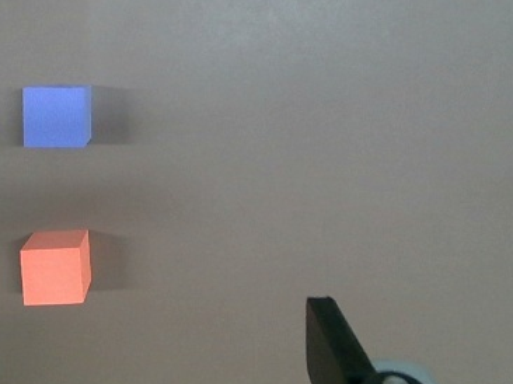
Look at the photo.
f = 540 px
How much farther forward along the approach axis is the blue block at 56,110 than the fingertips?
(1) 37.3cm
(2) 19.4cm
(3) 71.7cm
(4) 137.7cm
1

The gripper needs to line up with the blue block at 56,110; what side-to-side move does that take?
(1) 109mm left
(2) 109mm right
1

